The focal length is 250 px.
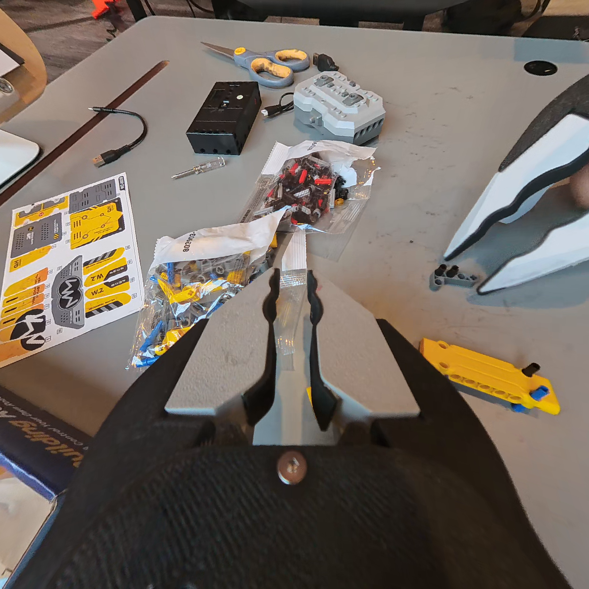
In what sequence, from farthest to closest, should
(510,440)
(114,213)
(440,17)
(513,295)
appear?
(440,17) → (114,213) → (513,295) → (510,440)

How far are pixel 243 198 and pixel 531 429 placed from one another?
28.5 centimetres

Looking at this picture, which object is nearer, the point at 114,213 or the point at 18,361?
the point at 18,361

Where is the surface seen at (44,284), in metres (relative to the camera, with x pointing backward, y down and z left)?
(-0.229, -0.010, 0.231)

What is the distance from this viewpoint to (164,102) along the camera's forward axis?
0.351 m

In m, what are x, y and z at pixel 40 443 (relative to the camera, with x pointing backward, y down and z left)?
(-0.132, 0.079, 0.136)

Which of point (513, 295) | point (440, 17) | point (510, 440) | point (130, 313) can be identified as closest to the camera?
point (510, 440)

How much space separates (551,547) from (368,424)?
0.524 ft

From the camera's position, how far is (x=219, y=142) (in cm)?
27.4

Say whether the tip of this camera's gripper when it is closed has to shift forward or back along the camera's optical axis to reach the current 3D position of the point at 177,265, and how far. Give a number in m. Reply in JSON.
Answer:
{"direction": "forward", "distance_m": 0.043}

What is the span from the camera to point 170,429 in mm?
60

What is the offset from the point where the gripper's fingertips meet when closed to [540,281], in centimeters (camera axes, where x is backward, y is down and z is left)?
(-3.4, 0.5, -18.6)

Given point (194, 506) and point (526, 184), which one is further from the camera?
point (526, 184)

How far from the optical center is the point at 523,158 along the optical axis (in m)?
0.160

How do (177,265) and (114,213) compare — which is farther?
(114,213)

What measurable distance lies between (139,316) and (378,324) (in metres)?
0.185

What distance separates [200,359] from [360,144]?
274mm

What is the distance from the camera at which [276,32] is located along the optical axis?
0.413m

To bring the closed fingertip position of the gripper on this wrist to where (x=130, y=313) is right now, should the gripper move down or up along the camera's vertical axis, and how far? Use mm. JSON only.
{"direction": "down", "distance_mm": 31}

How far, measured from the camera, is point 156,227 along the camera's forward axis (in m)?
0.248

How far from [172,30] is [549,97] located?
604 millimetres

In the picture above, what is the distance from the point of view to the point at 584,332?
168 millimetres

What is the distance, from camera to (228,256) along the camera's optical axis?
18.6 centimetres

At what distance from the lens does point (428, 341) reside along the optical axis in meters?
0.167

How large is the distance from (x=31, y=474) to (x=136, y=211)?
23.0 centimetres

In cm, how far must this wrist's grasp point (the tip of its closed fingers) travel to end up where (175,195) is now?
19.2

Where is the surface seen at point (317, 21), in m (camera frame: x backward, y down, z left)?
(-0.480, -0.531, -0.045)
